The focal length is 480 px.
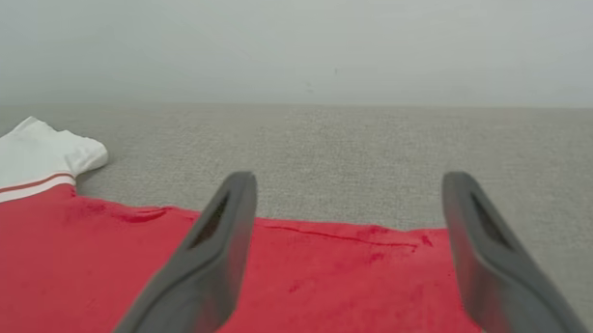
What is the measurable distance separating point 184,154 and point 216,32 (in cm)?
27.5

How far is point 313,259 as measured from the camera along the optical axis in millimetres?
277

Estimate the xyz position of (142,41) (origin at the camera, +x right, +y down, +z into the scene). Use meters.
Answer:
(-0.207, -0.169, 0.652)

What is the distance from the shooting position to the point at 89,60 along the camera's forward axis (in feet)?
2.264

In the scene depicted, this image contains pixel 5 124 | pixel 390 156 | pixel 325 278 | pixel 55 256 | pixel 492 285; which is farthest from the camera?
pixel 5 124

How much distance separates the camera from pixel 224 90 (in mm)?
662

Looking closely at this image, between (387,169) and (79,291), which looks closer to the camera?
(79,291)

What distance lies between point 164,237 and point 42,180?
5.39 inches

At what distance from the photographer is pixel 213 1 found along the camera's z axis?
594mm

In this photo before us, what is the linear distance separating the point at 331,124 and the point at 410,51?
0.208 meters

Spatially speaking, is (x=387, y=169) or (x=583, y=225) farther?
(x=387, y=169)

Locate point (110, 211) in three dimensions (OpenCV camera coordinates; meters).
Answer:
(-0.127, 0.031, 0.335)

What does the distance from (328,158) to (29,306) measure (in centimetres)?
21.5

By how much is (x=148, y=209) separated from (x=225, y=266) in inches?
10.32

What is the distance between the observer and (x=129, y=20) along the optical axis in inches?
25.14

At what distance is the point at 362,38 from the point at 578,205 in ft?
1.151

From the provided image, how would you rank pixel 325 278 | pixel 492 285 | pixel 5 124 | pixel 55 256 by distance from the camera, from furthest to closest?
pixel 5 124, pixel 55 256, pixel 325 278, pixel 492 285

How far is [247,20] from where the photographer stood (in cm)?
59.6

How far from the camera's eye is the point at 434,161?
0.348 meters

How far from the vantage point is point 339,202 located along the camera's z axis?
32.0 centimetres

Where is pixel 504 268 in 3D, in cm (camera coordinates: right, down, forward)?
(3.5, 1.7, 7.7)

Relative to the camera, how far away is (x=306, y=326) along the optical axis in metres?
0.242

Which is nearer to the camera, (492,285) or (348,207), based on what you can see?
(492,285)
